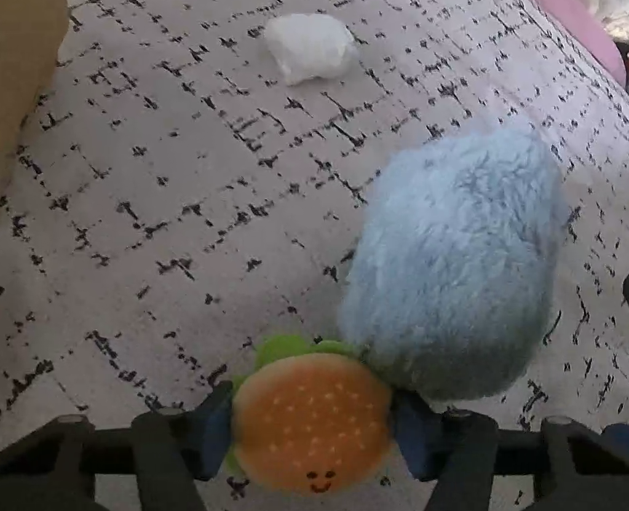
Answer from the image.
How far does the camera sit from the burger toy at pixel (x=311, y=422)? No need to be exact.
~12 cm
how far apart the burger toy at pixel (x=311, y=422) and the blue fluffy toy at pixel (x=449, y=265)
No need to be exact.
~6 cm
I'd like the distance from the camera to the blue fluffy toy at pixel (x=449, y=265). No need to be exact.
~12 cm
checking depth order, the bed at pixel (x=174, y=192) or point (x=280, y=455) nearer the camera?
point (x=280, y=455)
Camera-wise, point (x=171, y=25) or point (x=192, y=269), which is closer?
point (x=192, y=269)
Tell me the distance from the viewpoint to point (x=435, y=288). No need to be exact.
~12 cm
